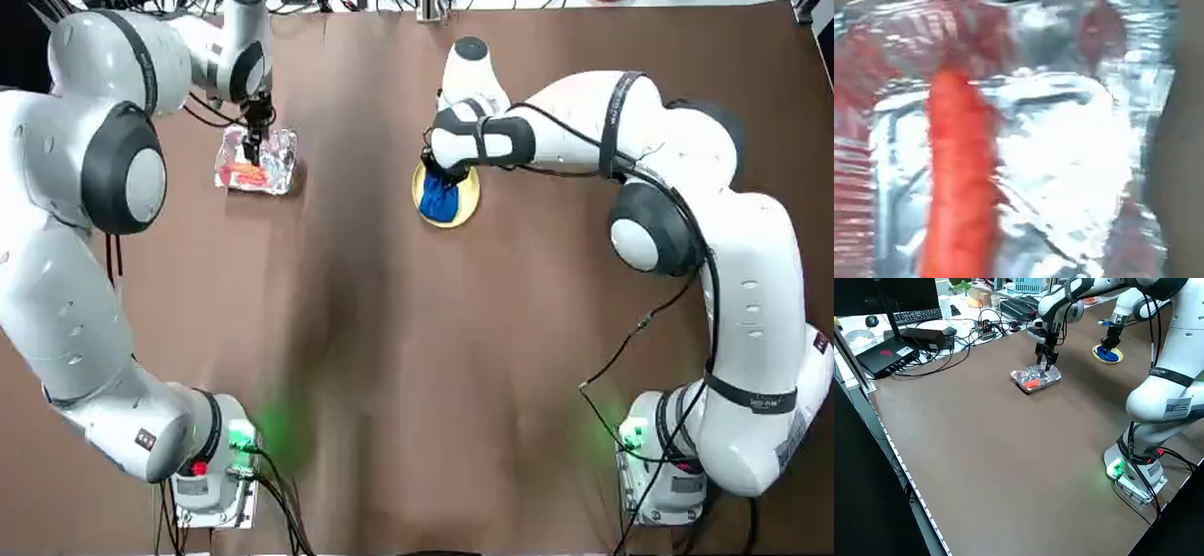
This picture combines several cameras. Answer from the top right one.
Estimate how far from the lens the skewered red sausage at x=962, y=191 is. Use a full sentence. Looking through the camera, the skewered red sausage at x=962, y=191 is about 215 mm away.
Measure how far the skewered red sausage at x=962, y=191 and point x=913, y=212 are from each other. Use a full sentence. A straight line from the skewered red sausage at x=962, y=191 to point x=913, y=212 would be 25 mm long.
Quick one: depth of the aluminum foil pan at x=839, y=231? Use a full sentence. The range from the camera to the aluminum foil pan at x=839, y=231 is 210 mm.
